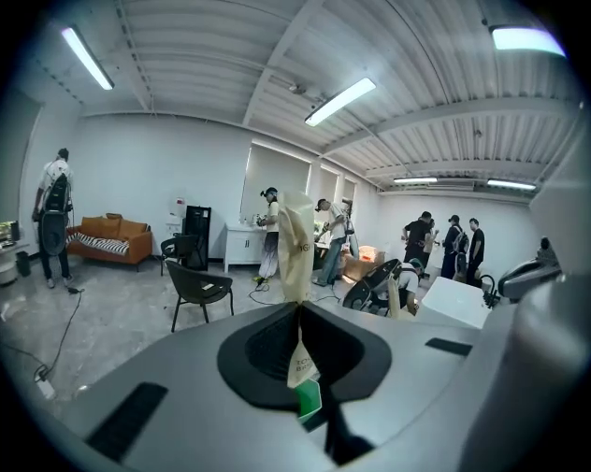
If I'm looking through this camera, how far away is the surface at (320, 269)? It's roughly 310.9 cm from the lens.
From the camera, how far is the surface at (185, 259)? Depth: 190.1 cm.
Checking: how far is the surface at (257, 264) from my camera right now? 279.2 cm from the camera.
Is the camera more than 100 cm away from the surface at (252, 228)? yep
